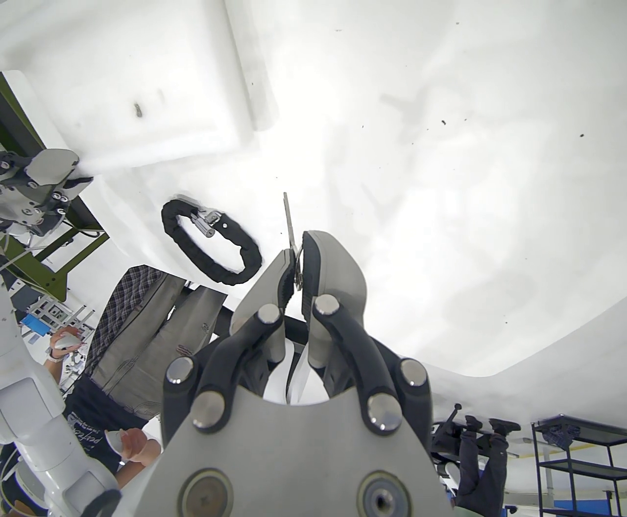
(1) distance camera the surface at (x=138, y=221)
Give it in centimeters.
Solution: 51.7 centimeters
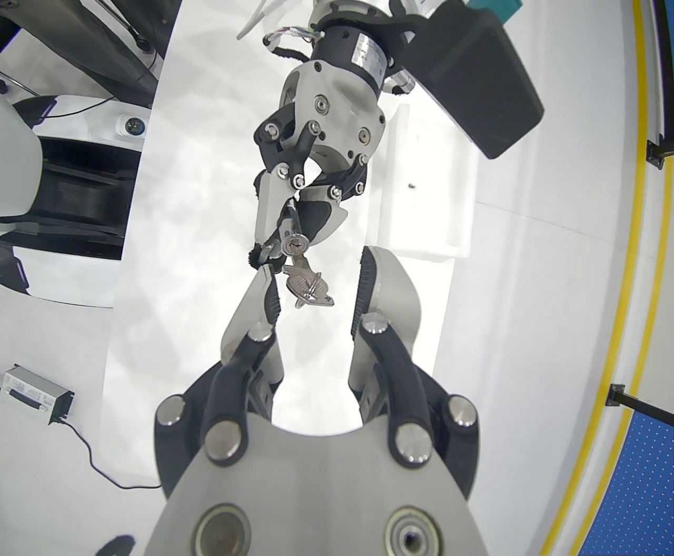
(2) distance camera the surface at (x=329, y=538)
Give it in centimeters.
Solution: 4.3 centimeters
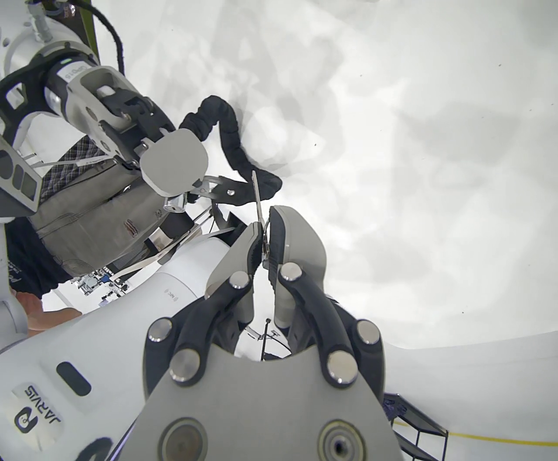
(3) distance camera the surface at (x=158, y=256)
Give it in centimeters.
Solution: 131.1 centimeters
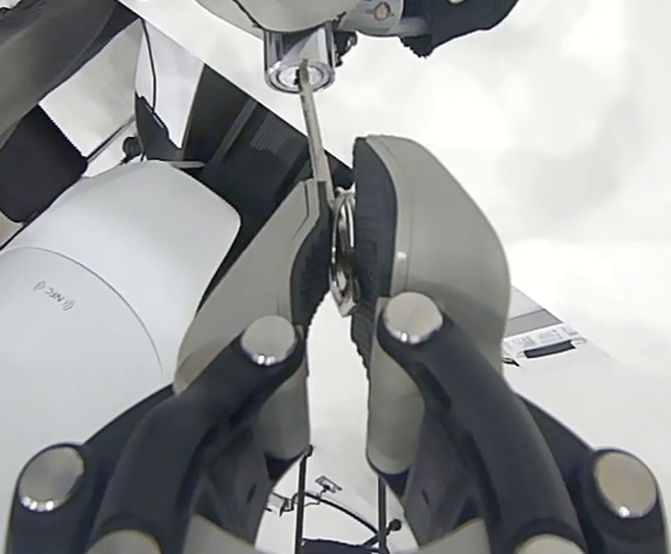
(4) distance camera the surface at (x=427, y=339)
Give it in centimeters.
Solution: 8.9 centimeters
